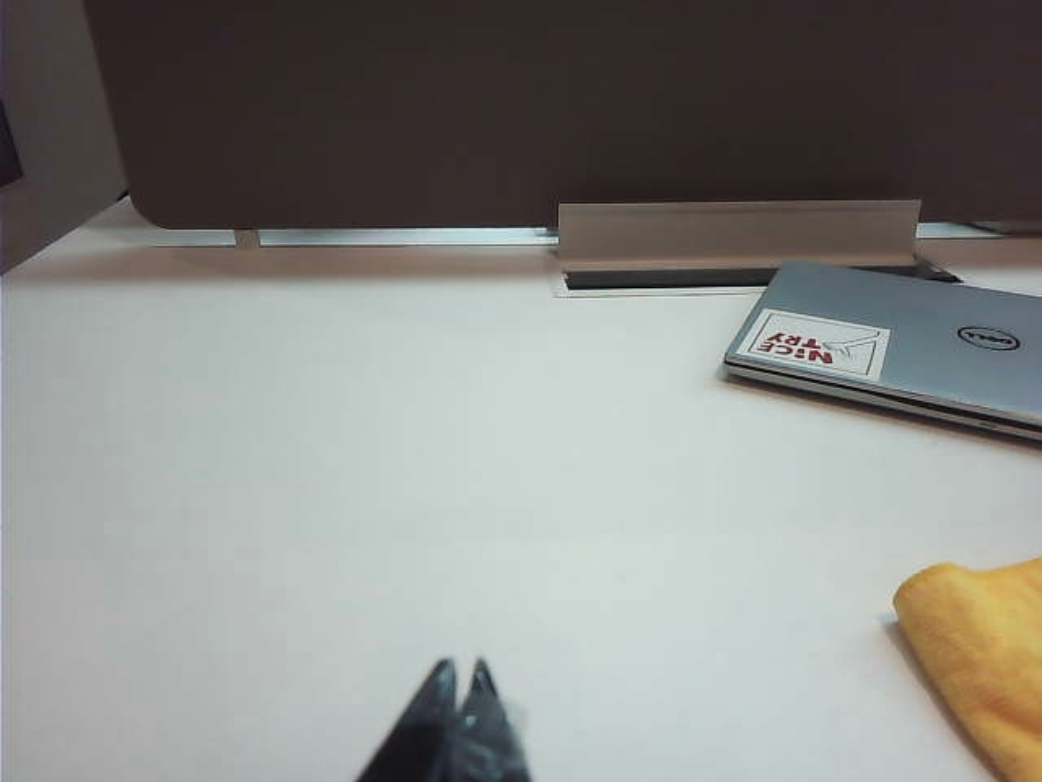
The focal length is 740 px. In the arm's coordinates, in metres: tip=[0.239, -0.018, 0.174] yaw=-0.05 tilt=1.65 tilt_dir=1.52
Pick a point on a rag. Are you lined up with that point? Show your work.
Rag: pixel (987, 652)
Going straight down, the gripper lands: below the picture
Gap right in the picture ≈ 0.175 m
Gap up in the picture ≈ 0.142 m
Picture right, in the arm's axes = (cos(yaw), sin(yaw)) = (cos(-0.05), sin(-0.05)) = (0.999, -0.050)
Picture up, in the arm's axes = (-sin(yaw), cos(yaw)) = (0.050, 0.999)
Move = gap right · picture right + gap up · picture up = 0.175 · (0.999, -0.050) + 0.142 · (0.050, 0.999) = (0.182, 0.133) m
Target = tip + move = (0.239, -0.018) + (0.182, 0.133) = (0.421, 0.115) m
Distance to move = √(0.182² + 0.133²) = 0.225 m
Lined up (within 0.02 m)? 0.225 ≥ 0.02, so no
